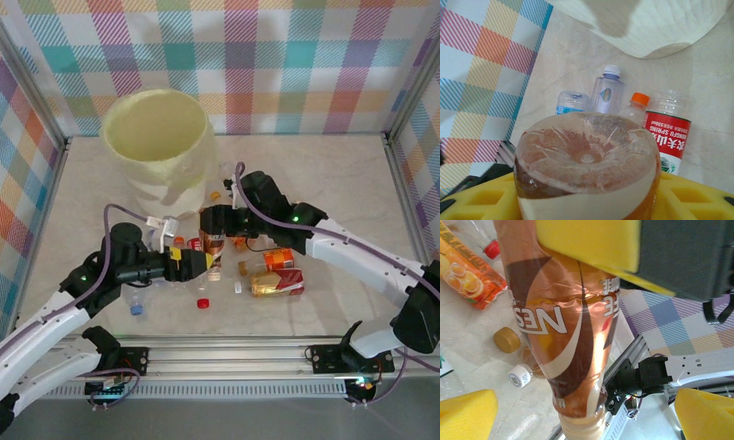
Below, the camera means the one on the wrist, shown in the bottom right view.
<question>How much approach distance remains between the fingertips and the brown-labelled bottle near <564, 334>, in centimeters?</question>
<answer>Still 0.6 cm.</answer>
